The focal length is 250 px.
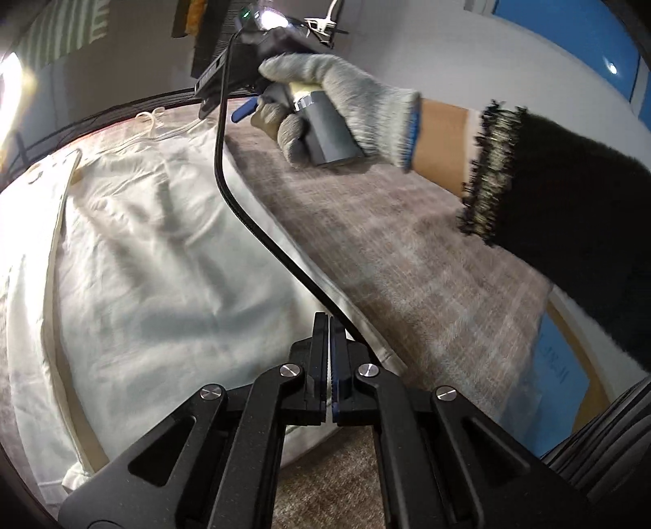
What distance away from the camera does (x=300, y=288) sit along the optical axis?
0.544ft

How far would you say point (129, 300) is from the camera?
0.12 metres

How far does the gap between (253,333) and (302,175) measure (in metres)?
0.19

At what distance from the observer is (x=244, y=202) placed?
0.20 metres

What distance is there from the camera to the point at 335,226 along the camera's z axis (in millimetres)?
225

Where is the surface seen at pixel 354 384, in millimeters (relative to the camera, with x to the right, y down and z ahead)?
(9, 42, 76)

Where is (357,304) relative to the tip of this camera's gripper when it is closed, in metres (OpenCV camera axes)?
(0.022, -0.003, 0.043)

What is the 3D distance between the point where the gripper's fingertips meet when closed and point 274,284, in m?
0.05

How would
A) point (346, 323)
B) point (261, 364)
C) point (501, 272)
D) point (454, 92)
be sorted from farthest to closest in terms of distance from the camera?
point (454, 92)
point (501, 272)
point (346, 323)
point (261, 364)

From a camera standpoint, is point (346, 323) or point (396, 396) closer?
point (396, 396)

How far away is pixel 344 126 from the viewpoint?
0.549 ft

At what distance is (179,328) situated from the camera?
124 mm

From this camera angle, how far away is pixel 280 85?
16.5 centimetres

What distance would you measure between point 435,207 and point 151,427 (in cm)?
34.2

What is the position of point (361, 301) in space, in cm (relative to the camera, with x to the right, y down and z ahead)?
(2.6, 3.0, 17.6)

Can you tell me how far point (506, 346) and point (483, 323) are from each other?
1.29 inches

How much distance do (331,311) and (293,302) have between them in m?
0.03

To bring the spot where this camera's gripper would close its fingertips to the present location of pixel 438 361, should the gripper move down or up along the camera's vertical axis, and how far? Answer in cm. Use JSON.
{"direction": "down", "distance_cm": 3.7}

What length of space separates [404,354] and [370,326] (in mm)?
32

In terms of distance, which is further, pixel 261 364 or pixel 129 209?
pixel 129 209

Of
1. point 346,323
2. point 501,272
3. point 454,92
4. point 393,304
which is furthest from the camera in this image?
point 454,92

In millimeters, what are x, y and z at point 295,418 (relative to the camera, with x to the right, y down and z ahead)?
(-9, 49, 66)

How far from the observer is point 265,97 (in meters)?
0.18

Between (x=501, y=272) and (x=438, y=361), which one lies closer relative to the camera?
(x=438, y=361)

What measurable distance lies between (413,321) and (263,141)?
28.9 cm

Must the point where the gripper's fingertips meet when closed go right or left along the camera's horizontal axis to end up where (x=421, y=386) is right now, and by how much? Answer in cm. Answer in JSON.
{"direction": "right", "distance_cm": 6.1}

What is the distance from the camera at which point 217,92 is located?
0.602 feet
